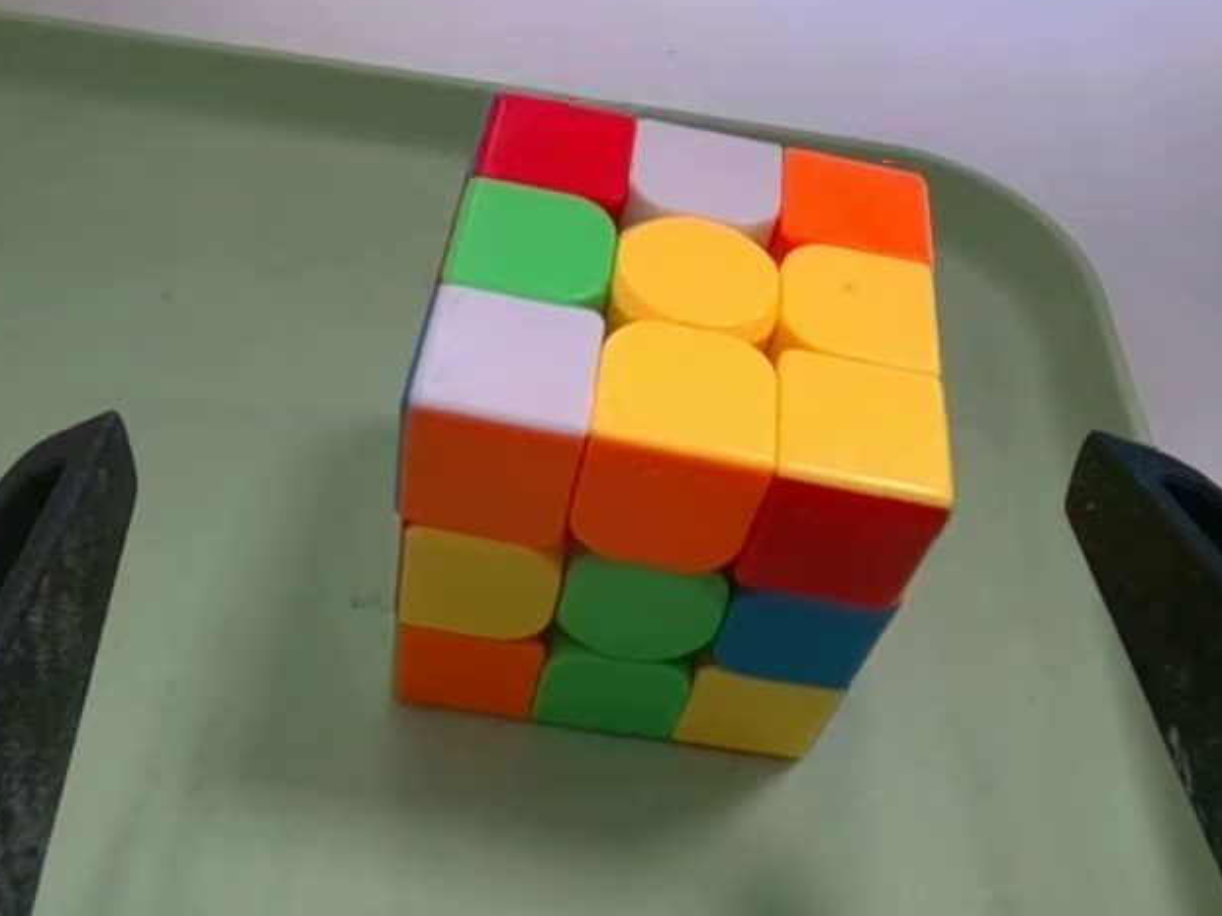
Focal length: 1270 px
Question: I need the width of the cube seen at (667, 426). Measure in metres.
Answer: 0.055

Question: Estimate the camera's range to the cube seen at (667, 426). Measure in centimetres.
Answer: 12.6

